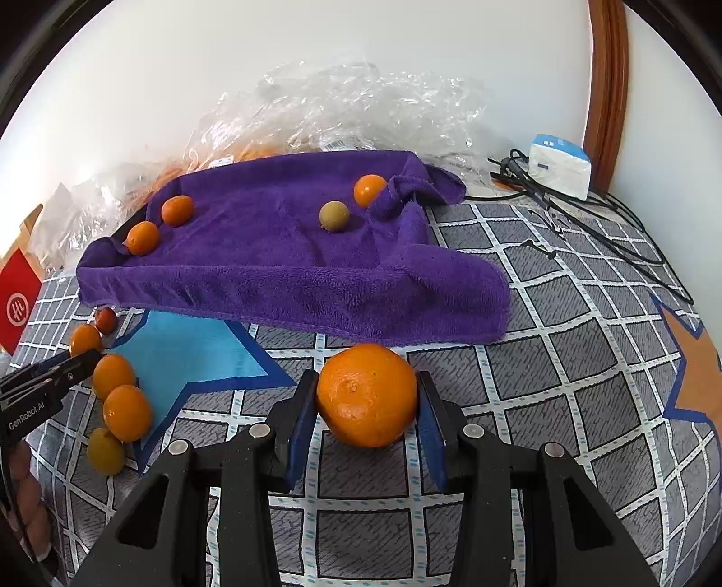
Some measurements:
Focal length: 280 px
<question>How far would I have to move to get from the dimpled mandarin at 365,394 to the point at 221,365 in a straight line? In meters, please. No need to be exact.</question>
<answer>0.10</answer>
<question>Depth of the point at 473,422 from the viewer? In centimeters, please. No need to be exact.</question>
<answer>11</answer>
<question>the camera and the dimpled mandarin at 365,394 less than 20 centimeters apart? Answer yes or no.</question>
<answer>Yes</answer>
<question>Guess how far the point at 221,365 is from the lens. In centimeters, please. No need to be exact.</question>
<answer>14</answer>
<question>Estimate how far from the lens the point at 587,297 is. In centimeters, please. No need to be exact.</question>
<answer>14</answer>
